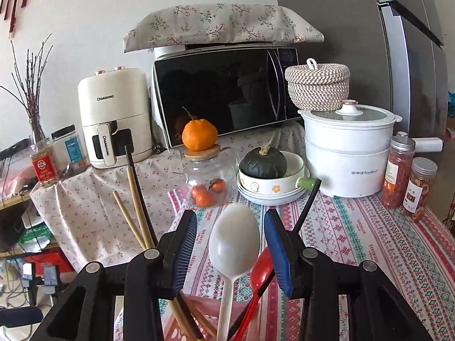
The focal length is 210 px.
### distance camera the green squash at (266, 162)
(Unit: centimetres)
It's about 42.2 centimetres away.

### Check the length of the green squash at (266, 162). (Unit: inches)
Around 3.9 inches long.

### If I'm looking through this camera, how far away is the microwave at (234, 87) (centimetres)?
The microwave at (234, 87) sits about 55.6 centimetres away.

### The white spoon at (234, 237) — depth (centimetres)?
Somewhere near 11.9 centimetres.

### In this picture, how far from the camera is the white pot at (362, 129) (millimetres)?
The white pot at (362, 129) sits about 319 millimetres away.

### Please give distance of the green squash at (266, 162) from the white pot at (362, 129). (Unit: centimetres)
About 20.7 centimetres apart.

